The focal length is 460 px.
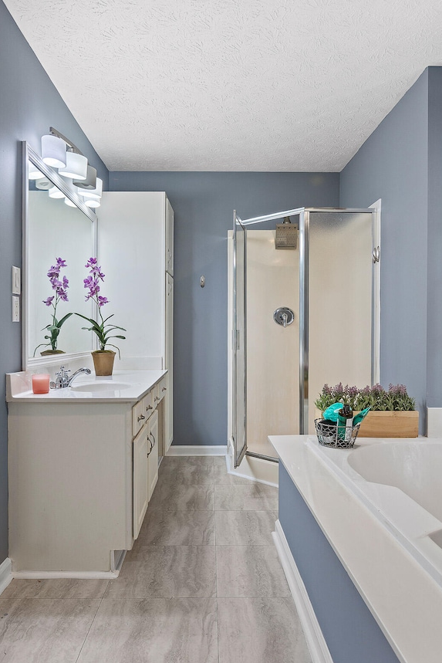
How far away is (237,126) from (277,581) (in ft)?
8.98

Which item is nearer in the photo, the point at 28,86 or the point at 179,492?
the point at 28,86

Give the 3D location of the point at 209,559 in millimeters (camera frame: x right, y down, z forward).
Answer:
(-56, 1090, 2202)

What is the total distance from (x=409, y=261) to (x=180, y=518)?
1.98 meters

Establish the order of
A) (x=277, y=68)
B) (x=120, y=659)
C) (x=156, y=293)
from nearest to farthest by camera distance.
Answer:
1. (x=120, y=659)
2. (x=277, y=68)
3. (x=156, y=293)

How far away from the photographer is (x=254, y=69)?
8.04ft

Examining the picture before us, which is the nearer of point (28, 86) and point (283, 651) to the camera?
point (283, 651)

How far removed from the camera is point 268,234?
3.78m

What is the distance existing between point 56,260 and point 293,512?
1848 mm

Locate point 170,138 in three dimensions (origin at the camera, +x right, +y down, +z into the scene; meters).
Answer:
(-0.36, -1.39, 3.34)

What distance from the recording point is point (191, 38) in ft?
7.13

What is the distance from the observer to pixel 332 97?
277 centimetres

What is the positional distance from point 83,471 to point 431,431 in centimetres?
174

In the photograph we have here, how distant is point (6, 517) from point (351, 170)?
3.44m

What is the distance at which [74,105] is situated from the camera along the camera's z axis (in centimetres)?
282

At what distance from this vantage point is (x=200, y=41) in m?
2.19

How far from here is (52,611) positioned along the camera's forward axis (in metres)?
1.78

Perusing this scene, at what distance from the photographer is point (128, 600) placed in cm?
187

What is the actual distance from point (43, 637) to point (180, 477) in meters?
1.85

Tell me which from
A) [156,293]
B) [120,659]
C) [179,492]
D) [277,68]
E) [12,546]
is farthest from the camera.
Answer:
[156,293]

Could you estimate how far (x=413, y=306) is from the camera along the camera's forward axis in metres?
2.57

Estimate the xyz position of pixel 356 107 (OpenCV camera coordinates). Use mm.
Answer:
(850, -1402, 2901)
